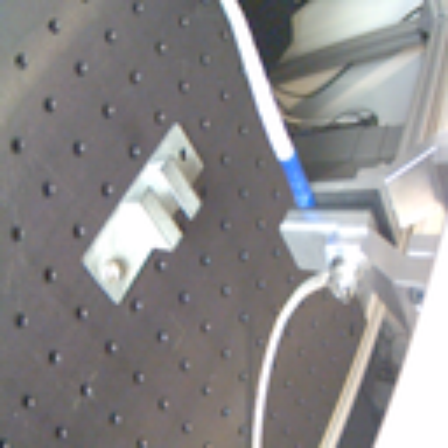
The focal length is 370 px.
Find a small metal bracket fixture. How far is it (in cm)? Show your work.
Location: (141, 222)
Edge pixels: (122, 198), (181, 236)
Size in pixels = √((181 − 122)² + (236 − 198)²) = 70 px
Physical size ≈ 3.7 cm
Distance from the camera = focal length × physical size / size in pixels = 370 × 3.7 / 70 = 19.6 cm
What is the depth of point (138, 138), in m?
0.217
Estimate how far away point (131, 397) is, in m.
0.216
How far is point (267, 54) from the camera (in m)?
0.902
